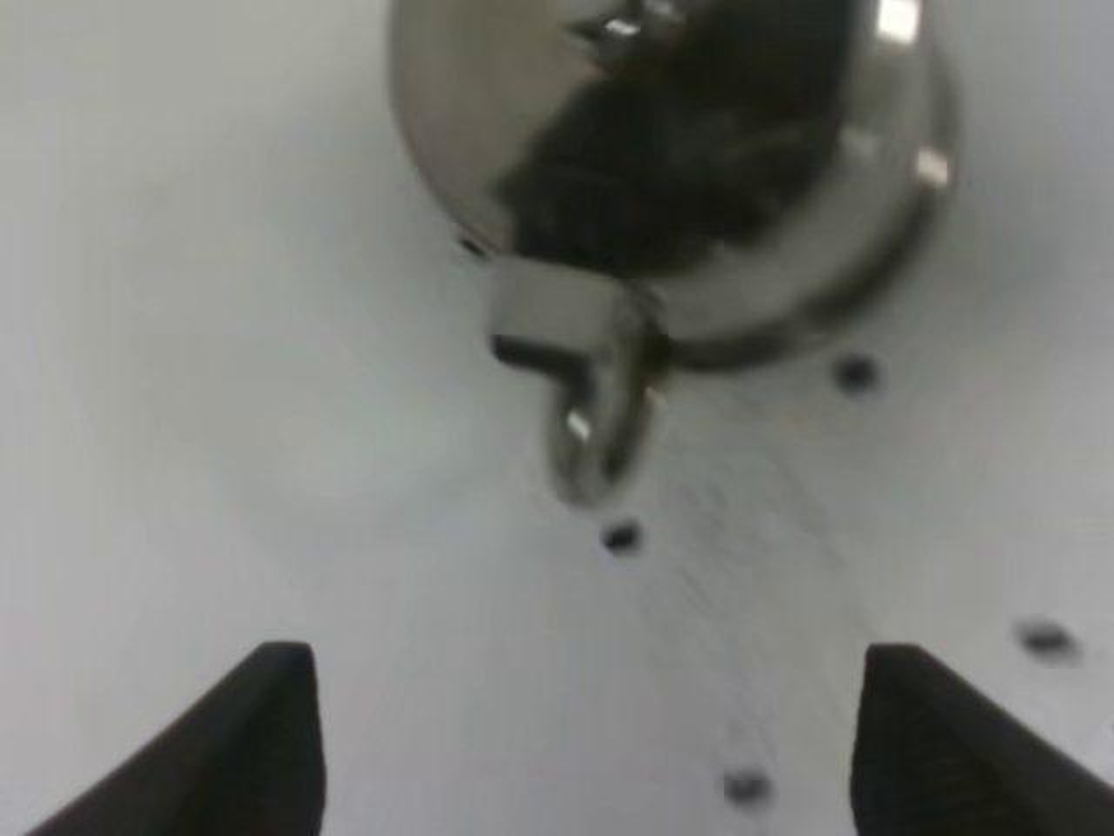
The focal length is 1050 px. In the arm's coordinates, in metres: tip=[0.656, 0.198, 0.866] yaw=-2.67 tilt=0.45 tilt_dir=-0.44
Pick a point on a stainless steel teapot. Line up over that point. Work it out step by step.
Stainless steel teapot: at (693, 182)
Going straight down, the gripper lands at: (734, 530)
Offset right in the picture ≈ 0.005 m, ignoring height (the point only appears left of the landing spot because of the viewpoint)
Offset up in the picture ≈ 0.064 m
Picture right, in the arm's axes = (cos(yaw), sin(yaw)) = (cos(-2.67), sin(-2.67)) = (-0.891, -0.454)
Picture up, in the arm's axes = (-sin(yaw), cos(yaw)) = (0.454, -0.891)
Move = offset right × picture right + offset up × picture up = 0.005 × (-0.891, -0.454) + 0.064 × (0.454, -0.891) = (0.025, -0.059) m
New position = tip + move = (0.656, 0.198) + (0.025, -0.059) = (0.681, 0.139) m
Length of the move = √(0.025² + (-0.059)²) = 0.064 m
Lined up to begin with (within 0.02 m)? 0.064 ≥ 0.02, so no
